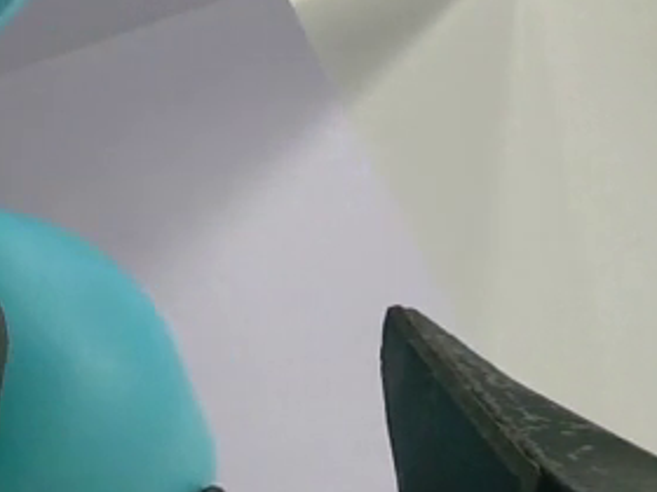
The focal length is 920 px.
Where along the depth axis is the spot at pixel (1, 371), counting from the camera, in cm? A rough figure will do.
14 centimetres
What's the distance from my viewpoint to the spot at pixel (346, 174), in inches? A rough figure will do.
36 inches
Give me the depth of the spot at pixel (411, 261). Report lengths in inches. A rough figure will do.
35 inches
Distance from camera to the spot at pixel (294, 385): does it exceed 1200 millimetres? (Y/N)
N
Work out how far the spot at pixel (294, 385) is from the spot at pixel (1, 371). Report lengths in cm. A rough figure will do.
69 centimetres
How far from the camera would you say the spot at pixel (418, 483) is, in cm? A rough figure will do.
13 centimetres
